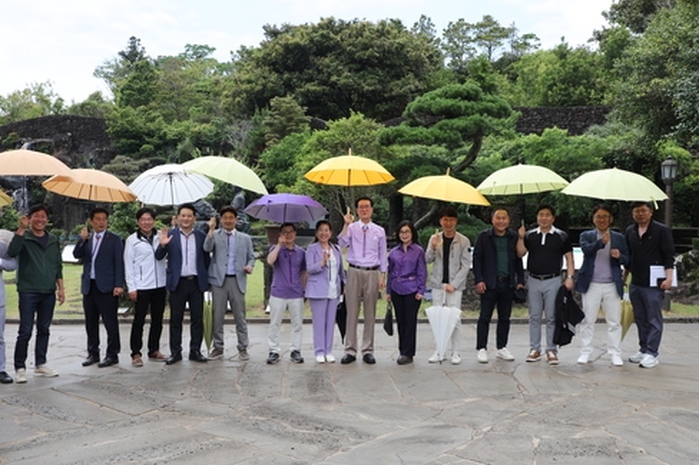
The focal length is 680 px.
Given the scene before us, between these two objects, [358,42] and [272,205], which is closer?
[272,205]

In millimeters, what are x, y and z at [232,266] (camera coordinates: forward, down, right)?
(6890, 349, -1186)

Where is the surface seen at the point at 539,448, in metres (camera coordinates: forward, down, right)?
(4.32, 1.36, 1.20)

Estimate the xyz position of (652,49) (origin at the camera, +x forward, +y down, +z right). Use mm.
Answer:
(16667, -4381, 7238)

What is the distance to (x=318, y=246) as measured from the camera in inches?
267

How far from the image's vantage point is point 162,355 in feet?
23.4

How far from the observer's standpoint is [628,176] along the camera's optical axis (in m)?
6.56

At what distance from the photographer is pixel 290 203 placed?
6.84 m

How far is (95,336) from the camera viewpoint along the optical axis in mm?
6830

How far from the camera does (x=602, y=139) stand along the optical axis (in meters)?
20.0

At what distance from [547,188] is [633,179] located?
782 mm

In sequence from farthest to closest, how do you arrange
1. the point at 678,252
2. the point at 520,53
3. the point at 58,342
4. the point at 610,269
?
the point at 520,53 > the point at 678,252 > the point at 58,342 > the point at 610,269

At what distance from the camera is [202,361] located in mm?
6847

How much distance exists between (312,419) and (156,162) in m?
27.4

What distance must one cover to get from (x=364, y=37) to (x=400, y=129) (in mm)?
17890

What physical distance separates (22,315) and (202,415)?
2.29 metres

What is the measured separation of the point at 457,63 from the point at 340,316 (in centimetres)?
3907

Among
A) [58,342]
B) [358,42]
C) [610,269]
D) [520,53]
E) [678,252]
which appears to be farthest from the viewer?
[520,53]

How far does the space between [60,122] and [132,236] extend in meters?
29.5

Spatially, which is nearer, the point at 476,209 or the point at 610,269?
the point at 610,269

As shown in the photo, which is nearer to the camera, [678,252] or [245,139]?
[678,252]

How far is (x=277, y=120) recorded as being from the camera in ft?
88.3

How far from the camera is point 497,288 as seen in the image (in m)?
6.75
